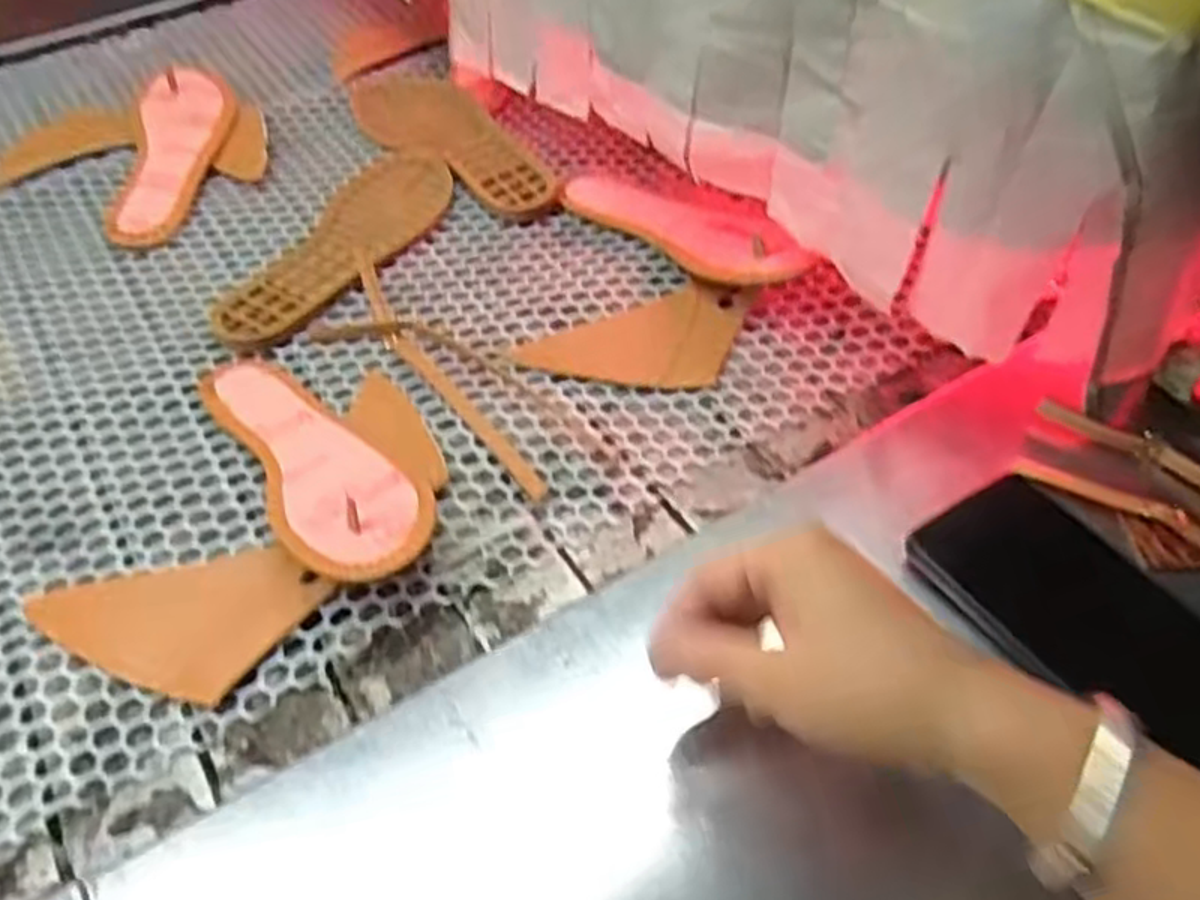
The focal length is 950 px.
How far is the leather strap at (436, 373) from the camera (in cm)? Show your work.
Edge pixels: (359, 273), (538, 501)
Physical span ≈ 17.7 cm
Span in pixels = √((538 - 359)² + (501 - 273)²) = 290 px
Distance from the camera = focal length · physical span / span in pixels = 950 · 17.7 / 290 = 58.0 cm
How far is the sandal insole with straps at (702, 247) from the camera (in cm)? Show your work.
Edge pixels: (562, 194), (818, 263)
Physical span ≈ 17.7 cm
Span in pixels = √((818 - 562)² + (263 - 194)²) = 265 px
Distance from the camera = focal length · physical span / span in pixels = 950 · 17.7 / 265 = 63.5 cm
